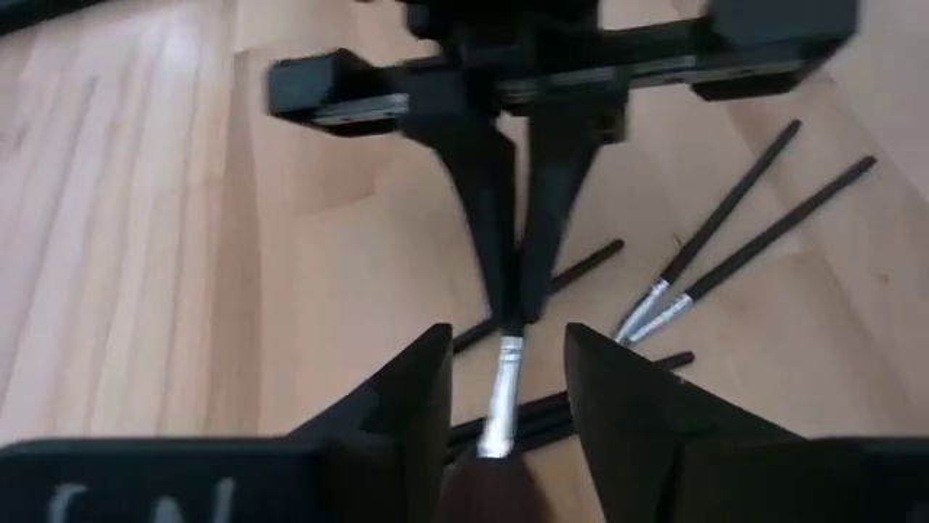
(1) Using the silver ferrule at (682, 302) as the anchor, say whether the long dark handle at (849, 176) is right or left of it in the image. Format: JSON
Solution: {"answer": "right"}
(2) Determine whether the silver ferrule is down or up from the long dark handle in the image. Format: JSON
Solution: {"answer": "down"}
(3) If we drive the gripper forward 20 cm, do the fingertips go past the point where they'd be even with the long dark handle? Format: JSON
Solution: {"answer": true}
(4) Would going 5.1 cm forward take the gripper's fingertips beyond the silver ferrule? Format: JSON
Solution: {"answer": false}
